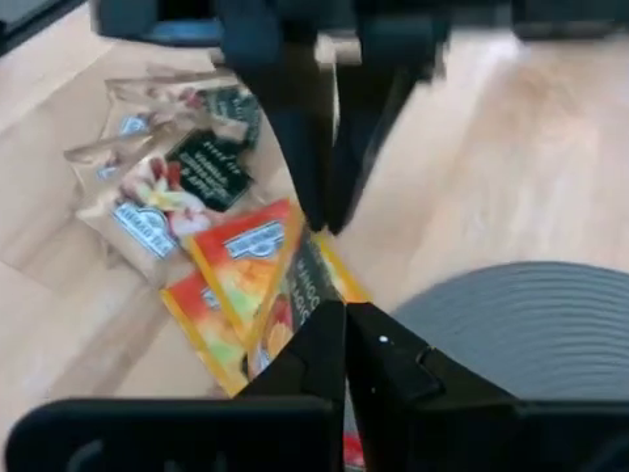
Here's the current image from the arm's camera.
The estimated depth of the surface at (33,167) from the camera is 0.224 metres.
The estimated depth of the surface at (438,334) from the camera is 0.220 metres.
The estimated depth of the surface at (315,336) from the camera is 0.082 metres.
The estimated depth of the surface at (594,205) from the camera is 0.289 metres.
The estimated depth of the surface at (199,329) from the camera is 0.194 metres.
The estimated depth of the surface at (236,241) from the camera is 0.212 metres.
